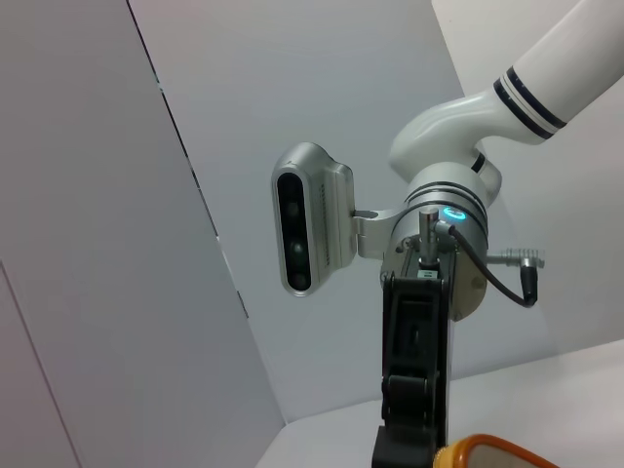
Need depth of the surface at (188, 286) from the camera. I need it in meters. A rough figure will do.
about 0.79 meters
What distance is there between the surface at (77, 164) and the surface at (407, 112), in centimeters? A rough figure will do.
about 42 centimeters
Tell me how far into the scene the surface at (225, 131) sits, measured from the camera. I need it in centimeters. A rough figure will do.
about 88 centimeters
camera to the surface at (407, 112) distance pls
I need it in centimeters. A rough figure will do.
about 80 centimeters
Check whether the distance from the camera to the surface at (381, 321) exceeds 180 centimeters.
no
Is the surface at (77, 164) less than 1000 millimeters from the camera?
yes
